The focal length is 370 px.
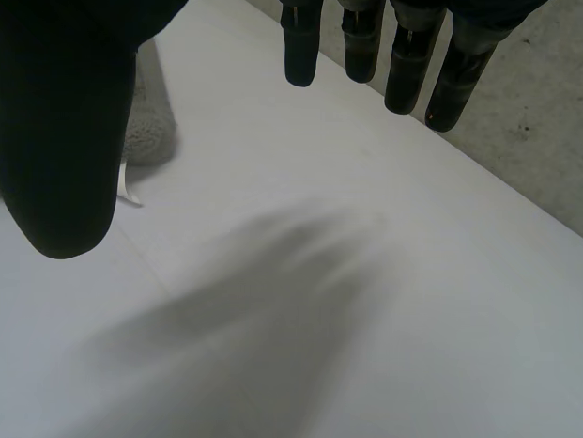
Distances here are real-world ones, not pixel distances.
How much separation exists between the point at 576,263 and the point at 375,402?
352mm

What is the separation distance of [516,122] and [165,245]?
512 mm

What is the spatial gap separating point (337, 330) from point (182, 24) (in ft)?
1.70

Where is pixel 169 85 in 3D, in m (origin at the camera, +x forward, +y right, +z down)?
(0.465, -0.155, -0.170)

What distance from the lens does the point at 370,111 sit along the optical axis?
0.58m

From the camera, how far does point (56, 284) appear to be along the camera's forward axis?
0.926 ft

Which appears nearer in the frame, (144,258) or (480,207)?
(144,258)

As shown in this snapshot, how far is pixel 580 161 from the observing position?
50.0cm

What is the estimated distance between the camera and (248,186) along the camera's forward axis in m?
0.40

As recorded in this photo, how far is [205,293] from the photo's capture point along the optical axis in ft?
1.03

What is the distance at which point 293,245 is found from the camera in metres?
0.37

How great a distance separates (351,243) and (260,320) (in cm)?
13.4

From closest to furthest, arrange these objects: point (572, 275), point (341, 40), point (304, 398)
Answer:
point (304, 398) < point (572, 275) < point (341, 40)

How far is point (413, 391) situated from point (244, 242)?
0.649 feet

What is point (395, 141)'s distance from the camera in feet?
1.78

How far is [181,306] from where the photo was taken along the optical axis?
30.2 centimetres

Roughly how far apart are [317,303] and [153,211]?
17.6cm

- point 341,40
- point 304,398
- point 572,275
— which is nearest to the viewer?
point 304,398

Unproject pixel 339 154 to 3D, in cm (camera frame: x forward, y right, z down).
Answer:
(48.2, 6.2, -8.4)

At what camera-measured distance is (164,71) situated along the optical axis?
0.48 metres

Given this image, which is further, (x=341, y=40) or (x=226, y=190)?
(x=341, y=40)

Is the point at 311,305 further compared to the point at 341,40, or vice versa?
the point at 341,40

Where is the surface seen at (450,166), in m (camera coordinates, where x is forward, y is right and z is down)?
(0.543, 0.233, -0.076)
